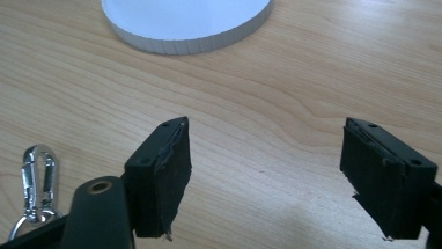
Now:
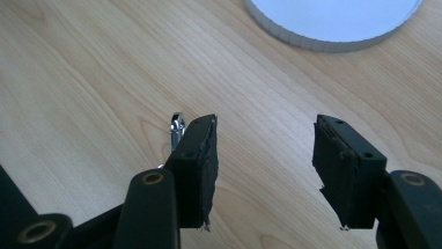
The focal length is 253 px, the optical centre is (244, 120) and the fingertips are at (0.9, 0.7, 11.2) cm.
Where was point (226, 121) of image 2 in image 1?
[109, 142]
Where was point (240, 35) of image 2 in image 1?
[115, 61]
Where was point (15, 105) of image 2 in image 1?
out of view
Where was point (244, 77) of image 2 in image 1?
[124, 95]
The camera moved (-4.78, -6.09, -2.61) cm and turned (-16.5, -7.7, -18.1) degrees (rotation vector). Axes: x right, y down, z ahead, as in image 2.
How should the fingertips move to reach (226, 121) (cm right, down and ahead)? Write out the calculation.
Match in image 1: (109, 142)
Lens distortion: small
Without the rotation = (109, 142) rotated by (16.5, 7.7, 18.1) degrees = (157, 33)
Shift in y = 33 - 121 = -88 px
Pixels from centre = 33 - 120 = -87 px
Depth = (focal length * move down - pixels from centre * move ahead) / shift = (253 * (-6.09) - (-87) * (-2.61)) / (-88) = (-1540.77 - 227.07) / (-88) = -1767.84 / (-88) = 20.1 cm
Right of the camera = (x - centre x) * depth / focal length = (226 - 244) * 20.1 / 253 = -1.4 cm
Down from the camera = (y - centre y) * depth / focal length = (121 - 120) * 20.1 / 253 = 0.1 cm
Offset = (right, down, depth) - fingertips = (-1.4, 0.1, 20.1) - (0.9, 0.7, 11.2) = (-2.3, -0.6, 8.9) cm
Between the fingers? no
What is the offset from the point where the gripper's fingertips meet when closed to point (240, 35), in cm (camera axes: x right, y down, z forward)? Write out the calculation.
Match in image 1: (115, 61)
Lens distortion: small
Without the rotation = (115, 61) rotated by (16.5, 7.7, 18.1) degrees = (179, -54)
Shift in y = -54 - 35 = -89 px
Pixels from centre = -54 - 120 = -174 px
Depth = (focal length * move down - pixels from centre * move ahead) / shift = (253 * (-6.09) - (-174) * (-2.61)) / (-89) = (-1540.77 - 454.14) / (-89) = -1994.91 / (-89) = 22.4 cm
Right of the camera = (x - centre x) * depth / focal length = (240 - 244) * 22.4 / 253 = -0.4 cm
Down from the camera = (y - centre y) * depth / focal length = (35 - 120) * 22.4 / 253 = -7.5 cm
Offset = (right, down, depth) - fingertips = (-0.4, -7.5, 22.4) - (0.9, 0.7, 11.2) = (-1.3, -8.2, 11.2) cm
Between the fingers? no
